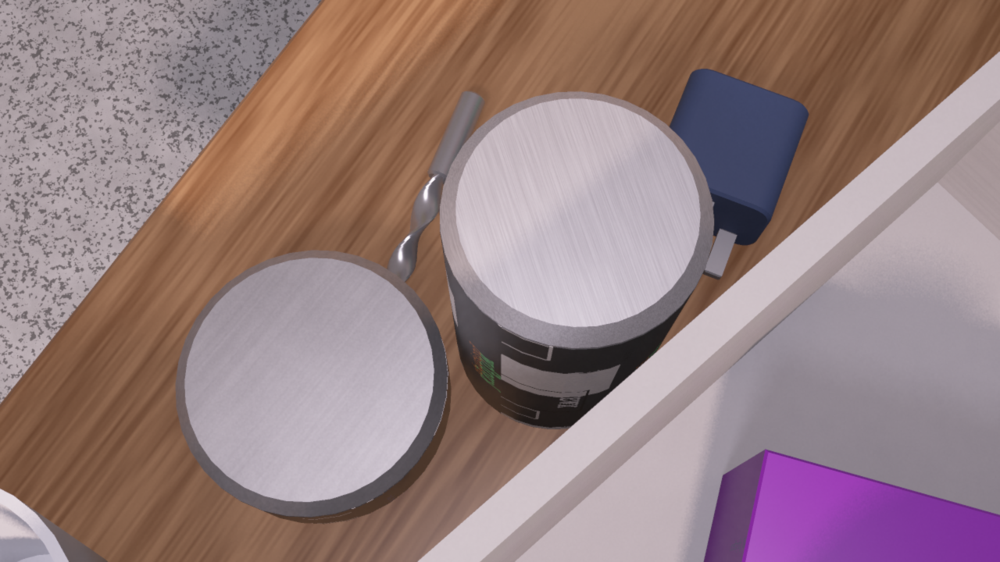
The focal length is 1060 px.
> Depth reading at the can at 569,250? Report lengths in millimeters. Roughly is fine.
247 mm
> What's the distance to the surface at 202,452 from the camera position? Report lengths in millimeters. Roughly is fine.
320 mm
> What depth would a depth sensor at the camera report for the plug at 738,153? Report lengths in millimeters. Roughly is fine.
349 mm
> How far off is the surface at 991,503 from whoever took this picture? Report lengths in millimeters. Roughly is fine.
347 mm
> Distance of the surface at 16,183 from the lens? Report lengths in millimeters. Roughly is fine.
1319 mm
> Depth reading at the surface at 434,393? Report lengths in millimeters. Roughly is fine.
326 mm
